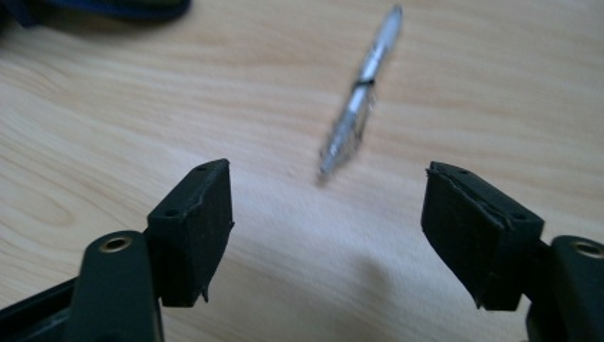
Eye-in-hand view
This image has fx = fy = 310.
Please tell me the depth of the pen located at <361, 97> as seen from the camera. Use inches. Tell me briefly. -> Relative to the camera, the pen located at <361, 97> sits at a depth of 6.1 inches.
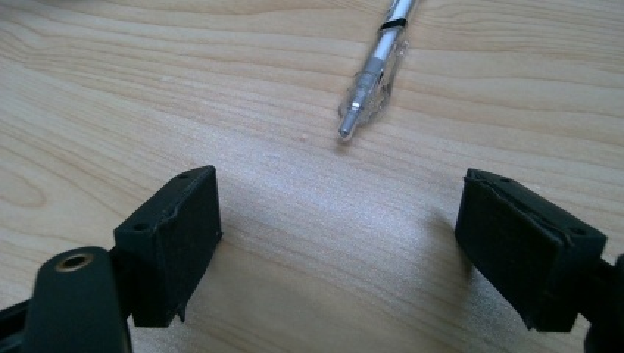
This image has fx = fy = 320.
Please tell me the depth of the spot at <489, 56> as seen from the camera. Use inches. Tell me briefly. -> Relative to the camera, the spot at <489, 56> sits at a depth of 5.4 inches.
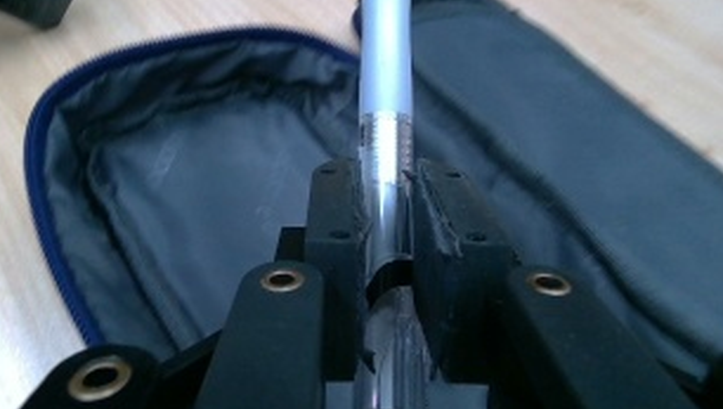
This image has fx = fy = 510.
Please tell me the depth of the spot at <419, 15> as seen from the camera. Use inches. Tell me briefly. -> Relative to the camera, the spot at <419, 15> sits at a depth of 8.7 inches.
